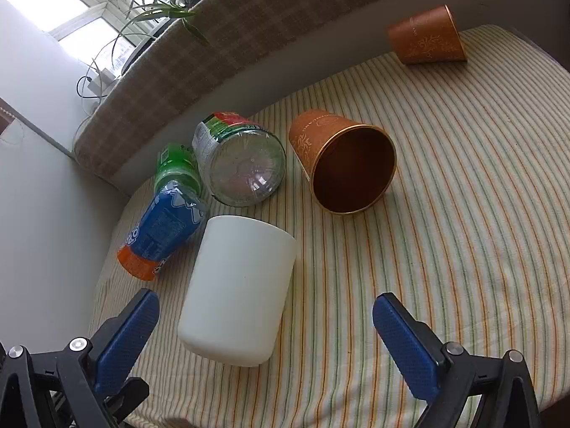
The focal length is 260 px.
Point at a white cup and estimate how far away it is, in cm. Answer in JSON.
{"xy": [237, 290], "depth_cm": 16.0}
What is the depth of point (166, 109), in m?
0.431
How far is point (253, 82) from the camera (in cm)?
38.6
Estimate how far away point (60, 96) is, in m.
0.493
